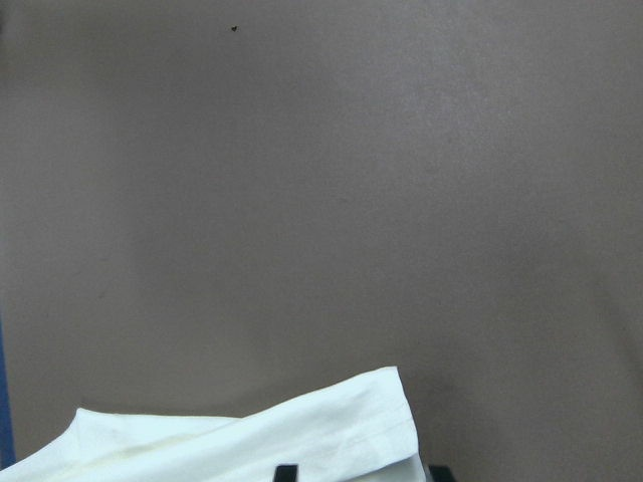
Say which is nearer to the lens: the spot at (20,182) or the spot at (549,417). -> The spot at (549,417).
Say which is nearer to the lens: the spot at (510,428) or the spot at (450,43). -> The spot at (510,428).
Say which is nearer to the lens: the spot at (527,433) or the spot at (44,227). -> The spot at (527,433).
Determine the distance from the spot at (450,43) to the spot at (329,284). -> 14.3 cm.
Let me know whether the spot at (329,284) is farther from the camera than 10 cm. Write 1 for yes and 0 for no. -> 1
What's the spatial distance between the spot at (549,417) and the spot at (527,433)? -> 1.2 cm.
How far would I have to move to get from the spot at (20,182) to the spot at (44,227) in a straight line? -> 3.6 cm.
